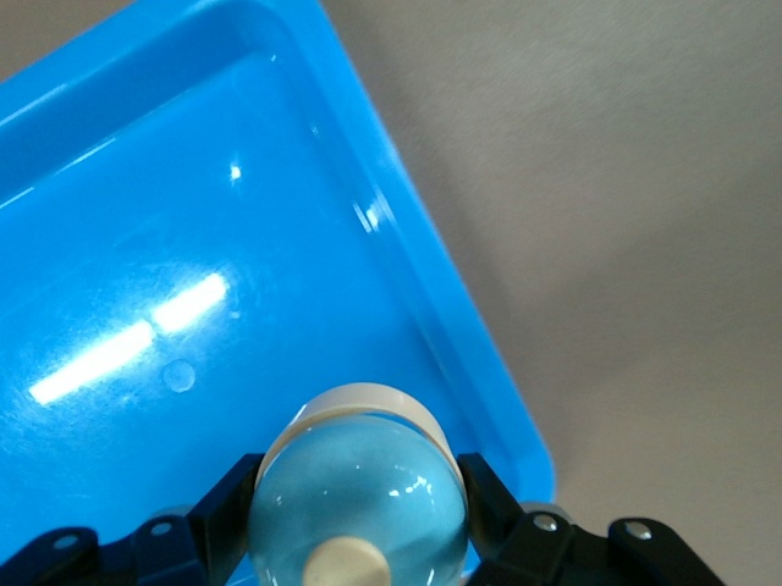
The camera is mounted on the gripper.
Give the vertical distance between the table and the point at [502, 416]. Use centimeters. 3.2
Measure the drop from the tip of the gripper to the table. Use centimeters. 6.3
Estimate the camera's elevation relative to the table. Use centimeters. 21.6
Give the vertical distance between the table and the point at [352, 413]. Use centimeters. 9.3
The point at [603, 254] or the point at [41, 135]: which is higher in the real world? point at [41, 135]
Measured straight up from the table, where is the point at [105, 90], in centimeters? 2.5
